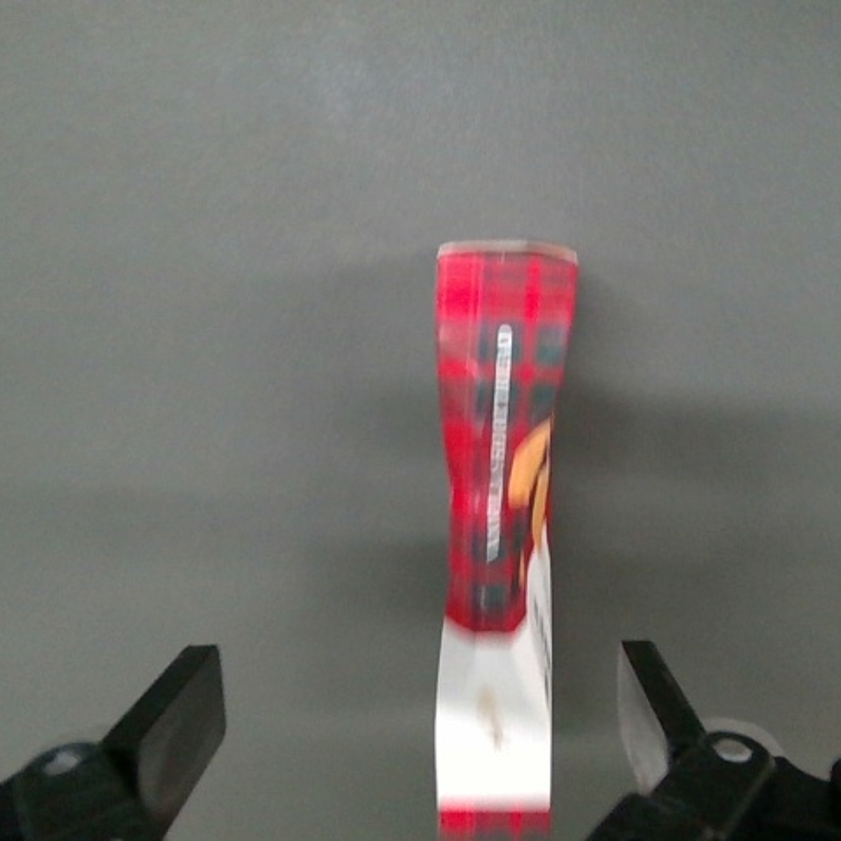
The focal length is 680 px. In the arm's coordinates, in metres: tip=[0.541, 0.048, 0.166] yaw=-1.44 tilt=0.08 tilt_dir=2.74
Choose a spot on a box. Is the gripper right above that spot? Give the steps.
Box: at (500, 493)
Going straight down, the gripper lands at: (451, 461)
Gap right in the picture ~ 0.021 m
Gap up in the picture ~ 0.020 m, after correcting for the viewing angle (in raw pixels, the point is below the landing spot)
Picture right, in the arm's axes = (cos(yaw), sin(yaw)) = (cos(-1.44), sin(-1.44)) = (0.130, -0.991)
Picture up, in the arm's axes = (-sin(yaw), cos(yaw)) = (0.991, 0.130)
Move = gap right * picture right + gap up * picture up = 0.021 * (0.130, -0.991) + 0.020 * (0.991, 0.130) = (0.023, -0.018) m
Target = tip + move = (0.541, 0.048) + (0.023, -0.018) = (0.564, 0.030) m
Distance to move = sqrt(0.023**2 + (-0.018)**2) = 0.029 m
Lined up (within 0.02 m)? 0.029 >= 0.02, so no
